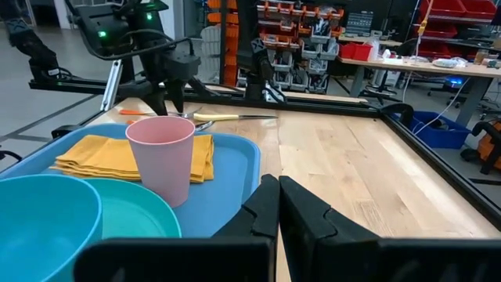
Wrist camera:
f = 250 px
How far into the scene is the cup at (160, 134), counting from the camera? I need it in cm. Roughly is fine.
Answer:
The camera is 36 centimetres from the cup at (160, 134).
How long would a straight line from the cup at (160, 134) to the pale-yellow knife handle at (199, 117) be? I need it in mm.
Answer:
The distance is about 266 millimetres.
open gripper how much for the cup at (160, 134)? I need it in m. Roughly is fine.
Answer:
0.07 metres
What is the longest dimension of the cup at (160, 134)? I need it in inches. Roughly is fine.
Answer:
Approximately 4 inches.
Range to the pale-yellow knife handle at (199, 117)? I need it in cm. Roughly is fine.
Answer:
Roughly 62 centimetres from the viewpoint.
